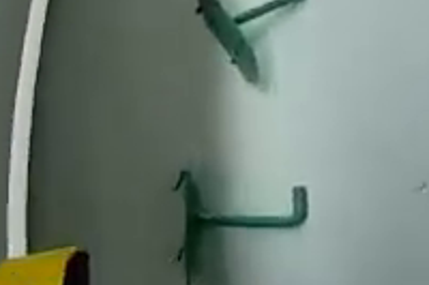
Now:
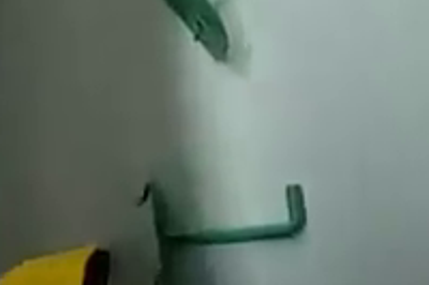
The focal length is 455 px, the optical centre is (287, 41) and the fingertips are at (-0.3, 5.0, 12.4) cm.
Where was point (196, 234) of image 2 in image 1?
[217, 217]
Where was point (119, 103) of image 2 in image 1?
[165, 107]
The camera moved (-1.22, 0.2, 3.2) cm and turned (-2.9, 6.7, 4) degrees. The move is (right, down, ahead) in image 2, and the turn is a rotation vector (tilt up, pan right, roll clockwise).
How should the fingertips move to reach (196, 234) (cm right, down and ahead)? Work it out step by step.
In image 1: (217, 217)
Lens distortion: large, but it mostly cancels out here
With the camera's turn undone = (217, 217) rotated by (2.9, -6.7, -4) degrees = (175, 201)
Parallax in y = 201 - 234 = -33 px
Pixels from centre = 201 - 41 = 160 px
Depth = (focal length * move down - pixels from centre * move ahead) / parallax = (455 * 0.2 - 160 * 3.2) / (-33) = (91 - 512) / (-33) = -421 / (-33) = 12.8 cm
Right of the camera ≈ -2.8 cm
Down from the camera ≈ 5.9 cm
Offset = (right, down, depth) - fingertips = (-2.8, 5.9, 12.8) - (-0.3, 5.0, 12.4) = (-2.5, 0.9, 0.4) cm
Between the fingers? maybe
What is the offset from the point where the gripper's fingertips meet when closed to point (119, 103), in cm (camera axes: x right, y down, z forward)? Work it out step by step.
In image 1: (165, 107)
Lens distortion: too large to triangulate
Depth ≈ 13.6 cm
Right of the camera ≈ -5.3 cm
Down from the camera ≈ 2.0 cm
Offset = (right, down, depth) - fingertips = (-5.3, 2.0, 13.6) - (-0.3, 5.0, 12.4) = (-5.0, -3.0, 1.2) cm
Between the fingers? no
